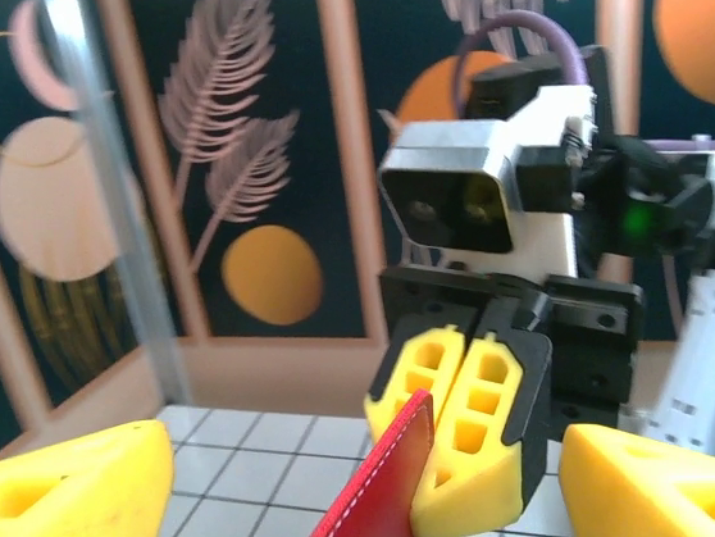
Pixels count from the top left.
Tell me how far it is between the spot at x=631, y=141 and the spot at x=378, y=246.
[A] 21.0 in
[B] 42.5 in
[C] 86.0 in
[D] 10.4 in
A
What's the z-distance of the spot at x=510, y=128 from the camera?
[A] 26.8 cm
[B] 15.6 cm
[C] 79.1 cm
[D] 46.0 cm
B
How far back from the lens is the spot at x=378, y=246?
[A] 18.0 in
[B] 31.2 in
B
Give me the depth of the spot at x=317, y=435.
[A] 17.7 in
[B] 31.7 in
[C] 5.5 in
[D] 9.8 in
B
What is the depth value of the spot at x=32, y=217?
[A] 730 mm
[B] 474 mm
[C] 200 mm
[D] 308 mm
A
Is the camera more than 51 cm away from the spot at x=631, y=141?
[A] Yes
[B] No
B
